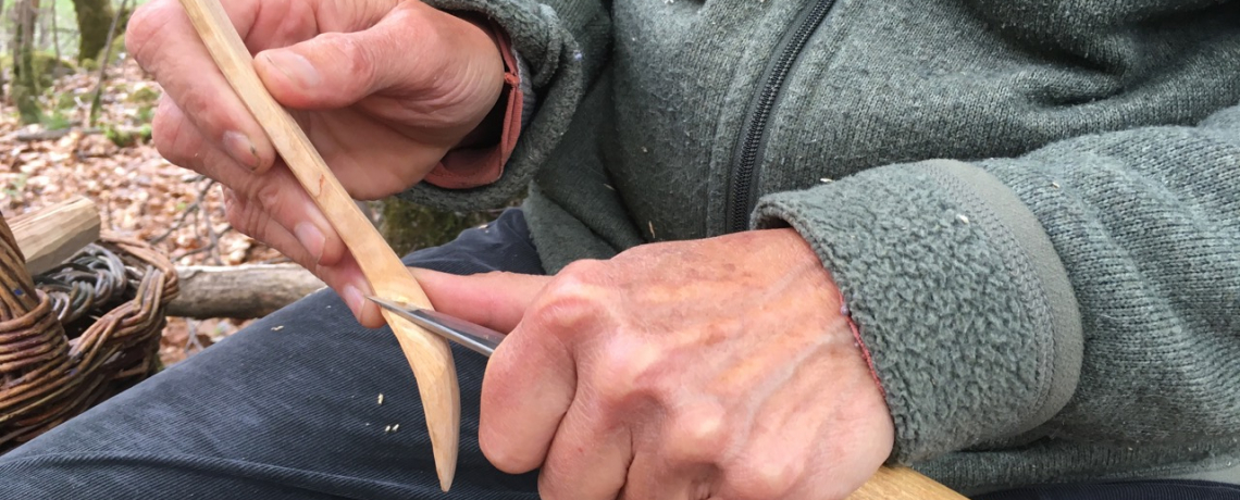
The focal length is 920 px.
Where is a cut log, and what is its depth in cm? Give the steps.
Pixel: (239, 290)
Edge pixels: (168, 304), (321, 282)
Span in the image = sqrt((321 - 168)^2 + (304 - 282)^2) = 155 px
Physical span: about 11.0 cm
Distance from the camera = focal length * physical span / span in the image = 920 * 11.0 / 155 = 65.3 cm
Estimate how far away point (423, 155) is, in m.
0.373
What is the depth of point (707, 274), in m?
0.223
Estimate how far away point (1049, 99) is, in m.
0.310
